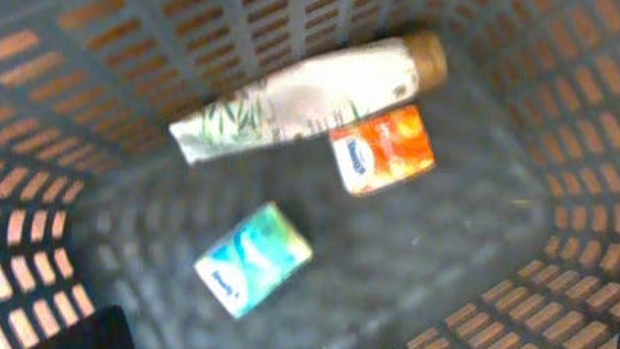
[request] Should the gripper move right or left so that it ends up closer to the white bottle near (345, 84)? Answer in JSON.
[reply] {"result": "left"}
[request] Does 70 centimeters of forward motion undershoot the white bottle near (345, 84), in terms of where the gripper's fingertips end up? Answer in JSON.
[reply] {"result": false}
